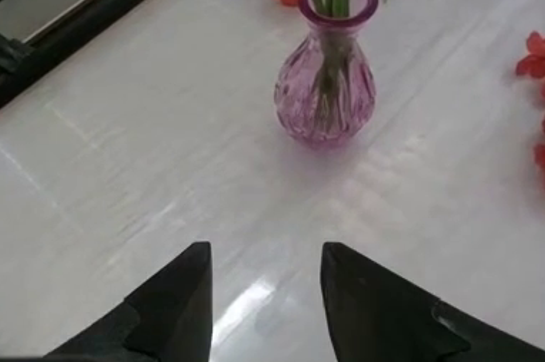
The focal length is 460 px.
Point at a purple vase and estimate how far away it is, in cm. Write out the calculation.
Location: (326, 86)
Opposite edges: (287, 61), (366, 63)
Size in pixels = √((366 − 287)² + (63 − 61)²) = 79 px
Real size ≈ 4.4 cm
Distance from the camera = focal length × real size ÷ size in pixels = 460 × 4.4 ÷ 79 = 25.6 cm
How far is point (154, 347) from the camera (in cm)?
6.1
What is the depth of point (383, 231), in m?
0.277
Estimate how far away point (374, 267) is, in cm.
9.1
